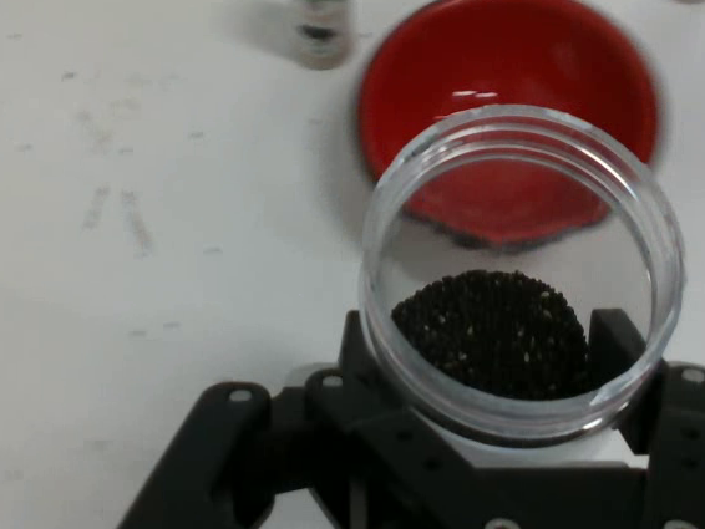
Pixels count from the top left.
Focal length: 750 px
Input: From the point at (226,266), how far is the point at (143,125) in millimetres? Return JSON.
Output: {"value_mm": 109}
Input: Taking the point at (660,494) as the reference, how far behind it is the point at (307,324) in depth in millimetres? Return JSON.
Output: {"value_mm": 306}
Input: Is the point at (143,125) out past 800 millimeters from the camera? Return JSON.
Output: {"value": false}
